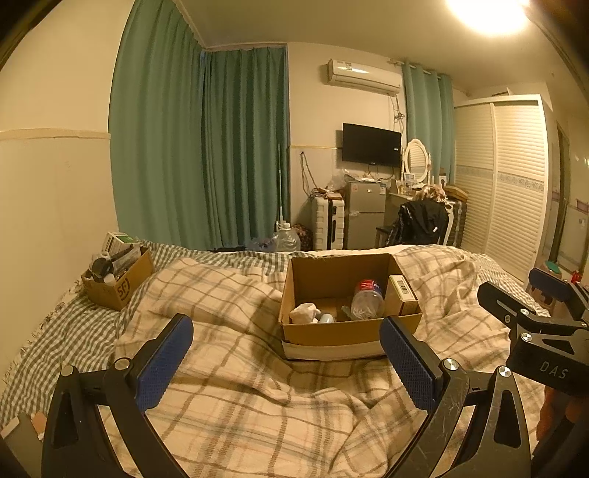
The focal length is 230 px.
The depth of the point at (437, 203) is 1.36 metres.
The distance separating the point at (296, 197) and the point at (239, 98) is roughly 1.32 metres.
The point at (149, 198) is at a depth of 1.13 metres.
Between the point at (355, 332) and the point at (239, 98), the nearer to the camera turns out to be the point at (355, 332).
The z-distance from the camera to the point at (360, 405) is 0.25 metres.
In camera coordinates, the point at (296, 197) has a depth of 2.43 metres.
From the point at (360, 405) to the point at (255, 164) it is 2.37 metres.
The point at (255, 164) appears at a camera distance of 2.28 metres.
